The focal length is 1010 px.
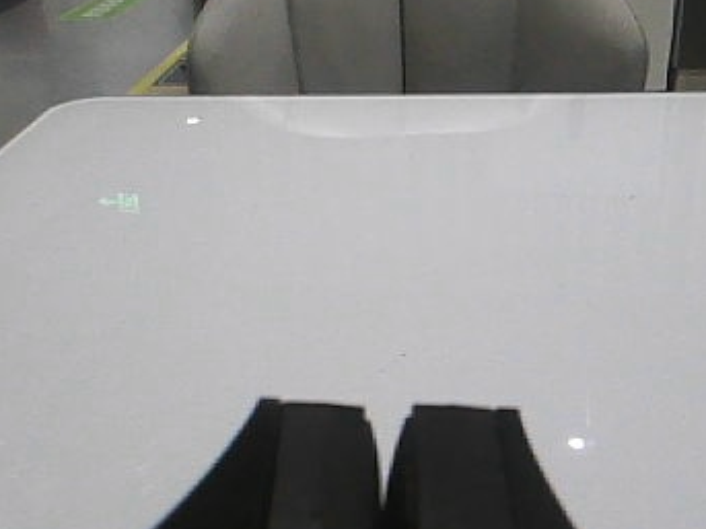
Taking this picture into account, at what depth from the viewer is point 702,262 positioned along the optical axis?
1.875 ft

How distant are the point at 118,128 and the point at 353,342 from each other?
414 millimetres

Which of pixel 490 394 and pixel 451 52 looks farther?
pixel 451 52

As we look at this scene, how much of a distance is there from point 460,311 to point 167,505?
7.72 inches

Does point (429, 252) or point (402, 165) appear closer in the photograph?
point (429, 252)

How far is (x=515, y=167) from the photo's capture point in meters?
0.722

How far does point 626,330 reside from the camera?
50.3 cm

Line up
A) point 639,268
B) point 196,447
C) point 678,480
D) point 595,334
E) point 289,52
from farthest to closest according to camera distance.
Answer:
point 289,52, point 639,268, point 595,334, point 196,447, point 678,480

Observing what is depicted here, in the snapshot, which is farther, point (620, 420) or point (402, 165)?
point (402, 165)

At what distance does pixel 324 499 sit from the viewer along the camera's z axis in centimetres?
9.7

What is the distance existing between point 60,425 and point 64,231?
0.226m

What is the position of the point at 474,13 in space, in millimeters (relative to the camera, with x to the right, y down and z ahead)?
(137, -283, 1131)

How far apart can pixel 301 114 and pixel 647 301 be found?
1.347 ft

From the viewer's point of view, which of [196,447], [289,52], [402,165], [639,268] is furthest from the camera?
[289,52]

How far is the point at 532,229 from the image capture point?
624 millimetres

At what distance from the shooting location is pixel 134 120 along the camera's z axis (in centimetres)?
85.5

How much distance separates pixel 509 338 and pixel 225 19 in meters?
0.669

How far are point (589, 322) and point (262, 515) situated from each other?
0.440 meters

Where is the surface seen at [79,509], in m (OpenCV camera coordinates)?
(-0.105, 0.094, 0.397)

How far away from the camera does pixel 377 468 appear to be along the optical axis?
10.4 cm

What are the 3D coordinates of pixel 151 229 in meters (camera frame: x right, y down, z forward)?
(-0.128, -0.022, 0.648)

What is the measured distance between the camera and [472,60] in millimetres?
1141

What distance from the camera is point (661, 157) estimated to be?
2.387 feet
